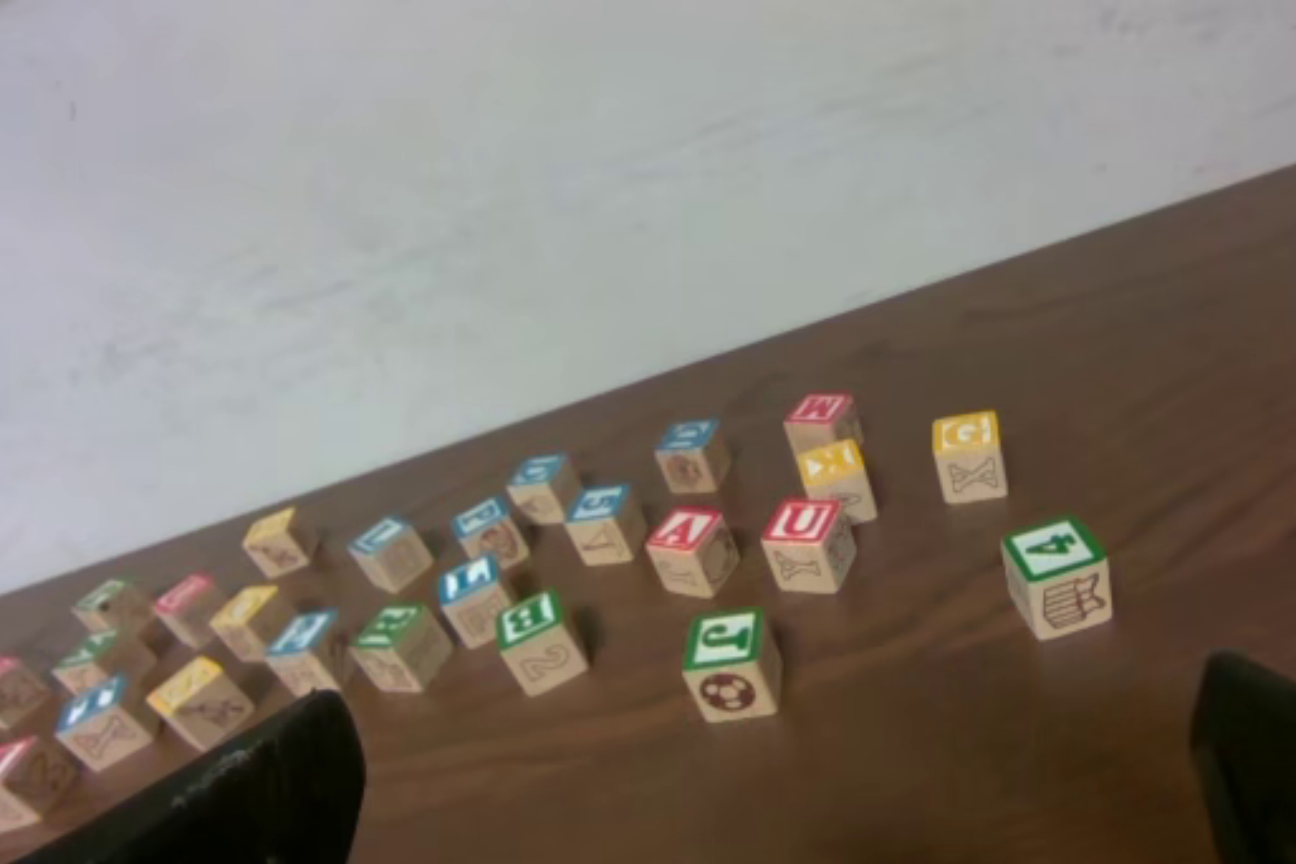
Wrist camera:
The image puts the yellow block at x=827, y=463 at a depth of 15.8 in.
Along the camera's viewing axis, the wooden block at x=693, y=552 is 14.8 in out.
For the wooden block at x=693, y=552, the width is 1.6 in.
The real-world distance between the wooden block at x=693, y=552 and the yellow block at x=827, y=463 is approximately 3.1 in.
